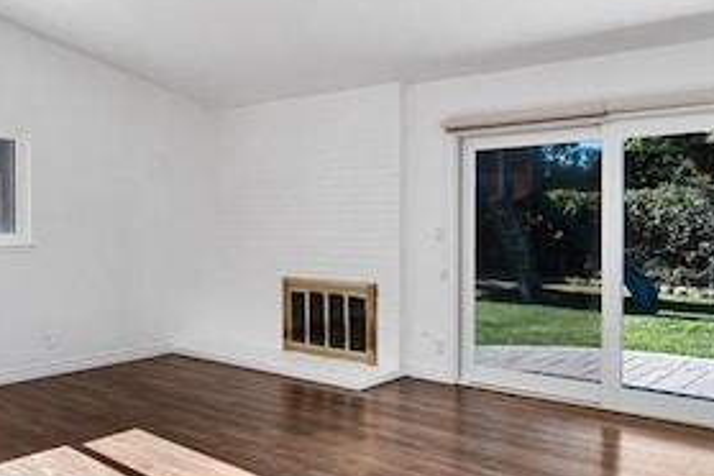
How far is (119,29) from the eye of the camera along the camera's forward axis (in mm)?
5005

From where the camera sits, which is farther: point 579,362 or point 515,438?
point 579,362

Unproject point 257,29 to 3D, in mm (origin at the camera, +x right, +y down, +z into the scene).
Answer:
(-708, -1450, 4733)

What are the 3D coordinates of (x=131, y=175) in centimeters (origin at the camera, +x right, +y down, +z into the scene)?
(-201, -56, 600)

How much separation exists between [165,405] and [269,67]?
268 cm

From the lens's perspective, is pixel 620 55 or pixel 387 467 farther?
pixel 620 55

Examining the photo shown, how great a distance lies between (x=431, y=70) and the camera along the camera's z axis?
5162 millimetres

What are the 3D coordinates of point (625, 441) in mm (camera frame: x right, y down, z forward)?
(1478, 1127, 3989)

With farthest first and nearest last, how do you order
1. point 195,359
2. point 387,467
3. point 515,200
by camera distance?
1. point 195,359
2. point 515,200
3. point 387,467

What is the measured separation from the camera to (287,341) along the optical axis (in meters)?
6.14

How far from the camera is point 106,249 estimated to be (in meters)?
5.80

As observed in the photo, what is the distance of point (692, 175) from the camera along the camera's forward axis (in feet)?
14.2

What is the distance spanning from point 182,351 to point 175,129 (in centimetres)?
206

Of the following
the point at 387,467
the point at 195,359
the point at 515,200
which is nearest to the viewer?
the point at 387,467

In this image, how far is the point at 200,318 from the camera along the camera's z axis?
263 inches

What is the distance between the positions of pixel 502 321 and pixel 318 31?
2469 millimetres

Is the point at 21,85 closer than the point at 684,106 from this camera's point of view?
No

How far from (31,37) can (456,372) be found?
418 centimetres

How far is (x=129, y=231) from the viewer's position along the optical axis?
599 centimetres

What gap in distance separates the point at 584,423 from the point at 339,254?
2386 millimetres

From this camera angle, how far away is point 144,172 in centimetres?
611

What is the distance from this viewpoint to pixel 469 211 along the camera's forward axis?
17.5 ft

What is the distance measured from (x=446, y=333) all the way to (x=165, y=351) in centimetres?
260
